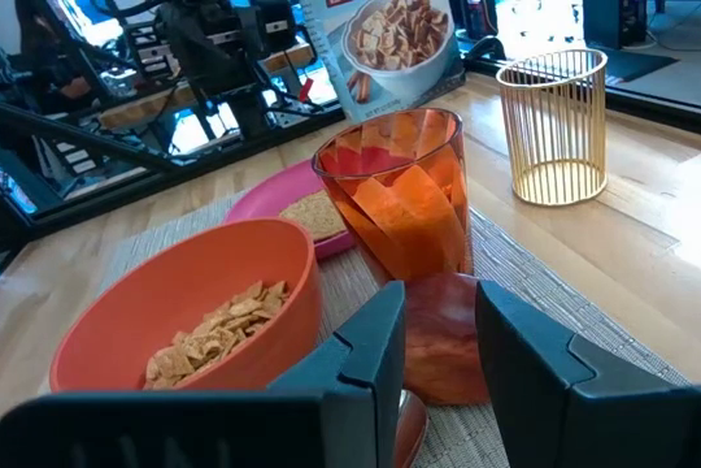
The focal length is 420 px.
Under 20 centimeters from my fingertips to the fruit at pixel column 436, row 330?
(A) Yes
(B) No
(A)
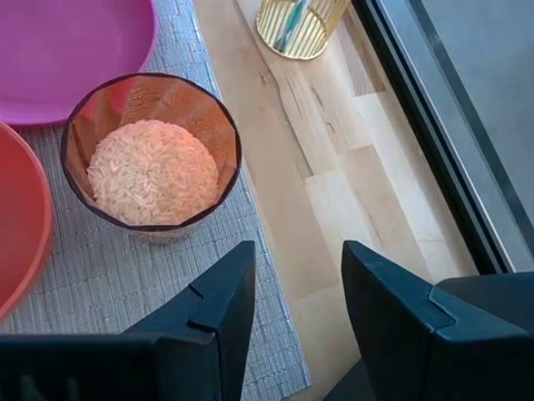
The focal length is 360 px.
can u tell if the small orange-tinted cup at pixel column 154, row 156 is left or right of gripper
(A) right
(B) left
(B)
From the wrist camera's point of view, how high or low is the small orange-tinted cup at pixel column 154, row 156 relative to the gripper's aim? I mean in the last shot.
up: 0.5 centimeters
